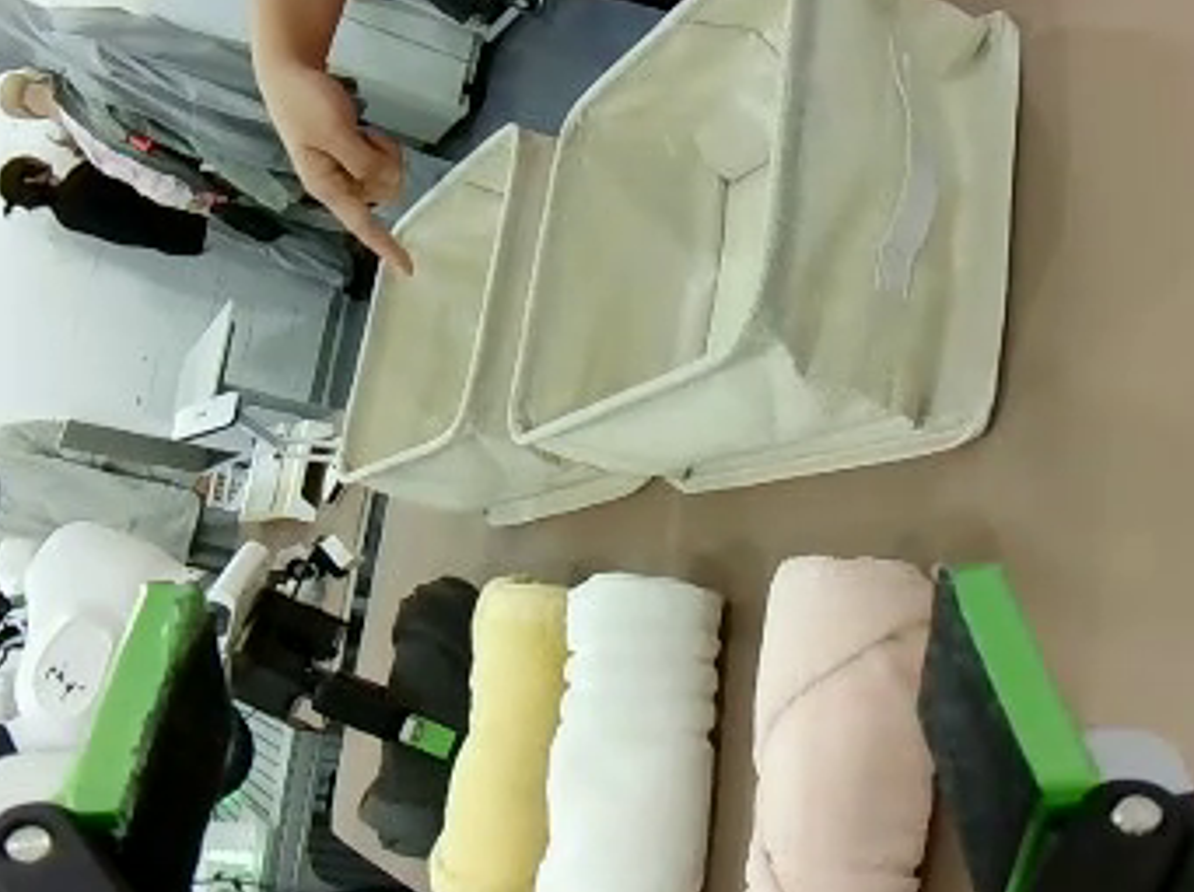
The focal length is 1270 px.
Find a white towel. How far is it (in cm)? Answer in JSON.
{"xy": [632, 764], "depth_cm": 61.0}
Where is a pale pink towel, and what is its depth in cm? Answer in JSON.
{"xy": [842, 809], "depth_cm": 46.7}
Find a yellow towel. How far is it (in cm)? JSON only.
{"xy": [491, 844], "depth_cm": 72.4}
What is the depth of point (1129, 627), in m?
0.43
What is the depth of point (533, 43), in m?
3.90
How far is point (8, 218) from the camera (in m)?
5.26
